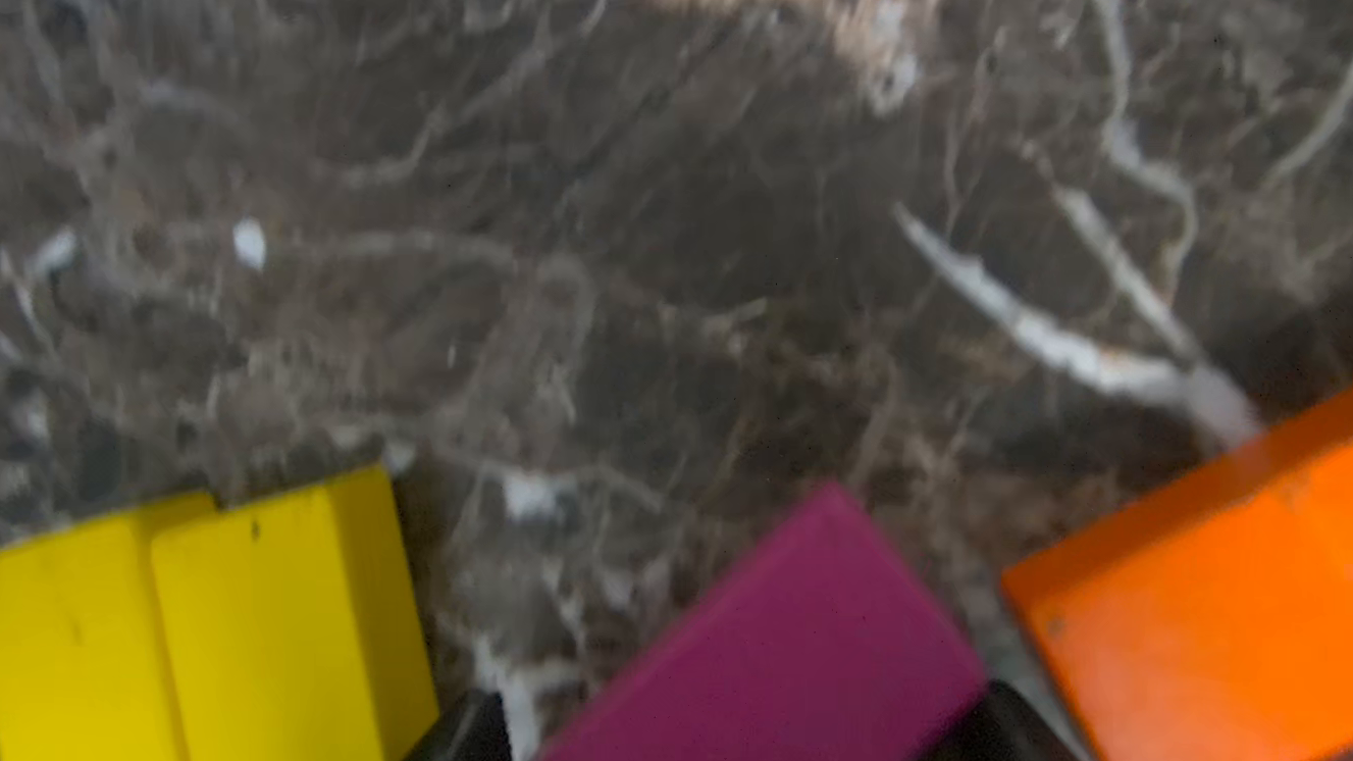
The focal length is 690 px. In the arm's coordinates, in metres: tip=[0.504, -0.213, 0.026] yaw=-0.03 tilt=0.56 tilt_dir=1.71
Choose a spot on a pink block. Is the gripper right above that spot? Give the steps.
Pink block: at (818, 668)
Going straight down, the gripper lands at: (723, 713)
Error right in the image ≈ 0.014 m
Error up in the image ≈ 0.009 m
Image right, in the arm's axes = (cos(yaw), sin(yaw)) = (cos(-0.03), sin(-0.03)) = (1.000, -0.030)
Image up, in the arm's axes = (-sin(yaw), cos(yaw)) = (0.030, 1.000)
Move = error right * image right + error up * image up = 0.014 * (1.000, -0.030) + 0.009 * (0.030, 1.000) = (0.014, 0.009) m
Goal = tip + move = (0.504, -0.213) + (0.014, 0.009) = (0.518, -0.204) m
Length of the move = sqrt(0.014^2 + 0.009^2) = 0.017 m
Lined up (within 0.02 m)? 0.017 < 0.02, so yes
